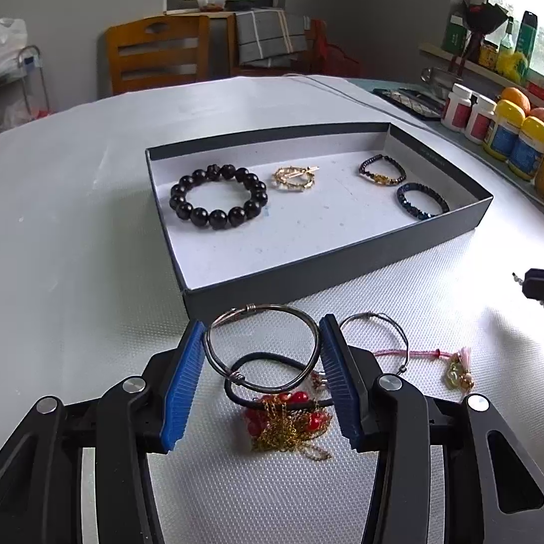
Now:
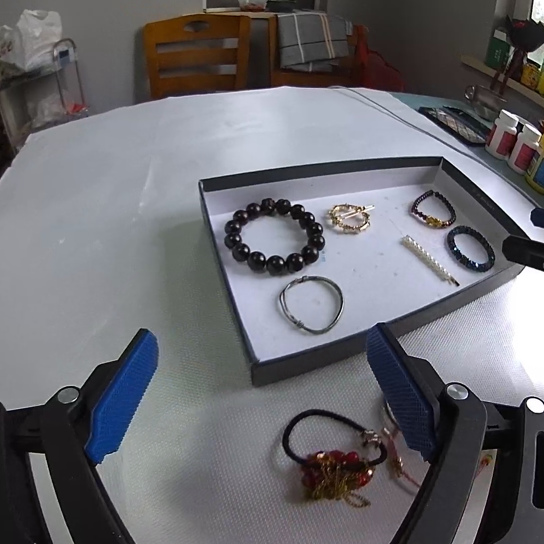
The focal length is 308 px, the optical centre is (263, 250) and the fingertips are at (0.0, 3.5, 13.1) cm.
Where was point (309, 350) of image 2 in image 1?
[242, 278]
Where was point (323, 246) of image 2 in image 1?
[266, 202]
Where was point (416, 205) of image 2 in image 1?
[364, 166]
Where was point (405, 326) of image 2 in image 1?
[352, 270]
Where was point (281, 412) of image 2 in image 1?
[223, 356]
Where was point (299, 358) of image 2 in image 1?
[232, 285]
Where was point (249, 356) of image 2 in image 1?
[181, 288]
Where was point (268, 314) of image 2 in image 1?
[209, 261]
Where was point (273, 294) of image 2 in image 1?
[215, 246]
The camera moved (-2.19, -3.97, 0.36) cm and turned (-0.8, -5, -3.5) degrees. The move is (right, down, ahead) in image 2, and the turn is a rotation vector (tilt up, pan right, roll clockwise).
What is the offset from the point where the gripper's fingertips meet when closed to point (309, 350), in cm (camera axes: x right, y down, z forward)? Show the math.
Match in image 1: (242, 278)
Lens distortion: small
Without the rotation = (242, 278) rotated by (0.8, 5, 3.5) degrees = (267, 273)
Parallax in y = 273 - 350 = -77 px
Pixels from centre = 273 - 250 = 23 px
Depth = (focal length × move down - pixels from centre × move ahead) / parallax = (308 × (-3.97) - 23 × 0.36) / (-77) = (-1222.76 - 8.28) / (-77) = -1231.04 / (-77) = 16.0 cm
Right of the camera ≈ 2.5 cm
Down from the camera ≈ 5.5 cm
From the fingertips = (right, down, depth) - fingertips = (2.5, 5.5, 16.0) - (0.0, 3.5, 13.1) = (2.5, 2.0, 2.9) cm
Would closing now pinch that exact spot? no
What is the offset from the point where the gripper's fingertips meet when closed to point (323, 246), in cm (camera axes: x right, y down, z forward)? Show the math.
Match in image 1: (266, 202)
Lens distortion: small
Without the rotation = (266, 202) rotated by (0.8, 5, 3.5) degrees = (296, 198)
Parallax in y = 198 - 246 = -48 px
Pixels from centre = 198 - 250 = -52 px
Depth = (focal length × move down - pixels from centre × move ahead) / parallax = (308 × (-3.97) - (-52) × 0.36) / (-48) = (-1222.76 - (-18.72)) / (-48) = -1204.04 / (-48) = 25.1 cm
Right of the camera = (x - centre x) × depth / focal length = (323 - 263) × 25.1 / 308 = 4.9 cm
Down from the camera = (y - centre y) × depth / focal length = (246 - 250) × 25.1 / 308 = -0.3 cm
From the fingertips = (right, down, depth) - fingertips = (4.9, -0.3, 25.1) - (0.0, 3.5, 13.1) = (4.9, -3.8, 12.0) cm
Would closing now pinch that exact spot? no
